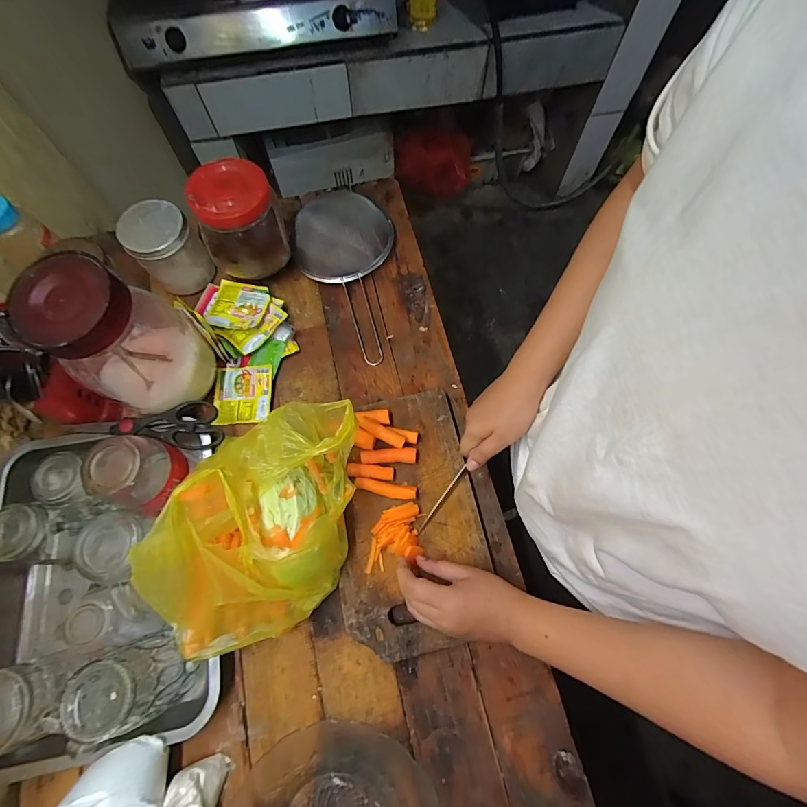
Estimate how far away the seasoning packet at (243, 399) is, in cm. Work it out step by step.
Edge pixels: (243, 367), (243, 424)
Actual size ≈ 8.1 cm
Size in the image = 424 - 367 = 57 px
Focal length ≈ 400 px
Distance = focal length · actual size / size in the image = 400 · 8.1 / 57 = 56.8 cm
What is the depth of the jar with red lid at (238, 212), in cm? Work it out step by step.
Edge pixels: (212, 162), (265, 279)
Actual size ≈ 18.0 cm
Size in the image = √((265 - 212)² + (279 - 162)²) = 128 px
Distance = focal length · actual size / size in the image = 400 · 18.0 / 128 = 56.2 cm
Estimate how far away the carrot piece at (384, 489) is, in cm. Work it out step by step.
Edge pixels: (353, 483), (417, 494)
Actual size ≈ 8.0 cm
Size in the image = √((417 - 353)² + (494 - 483)²) = 65 px
Distance = focal length · actual size / size in the image = 400 · 8.0 / 65 = 49.2 cm
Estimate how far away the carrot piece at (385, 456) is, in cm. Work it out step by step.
Edge pixels: (359, 456), (417, 455)
Actual size ≈ 7.3 cm
Size in the image = √((417 - 359)² + (456 - 455)²) = 58 px
Distance = focal length · actual size / size in the image = 400 · 7.3 / 58 = 50.3 cm
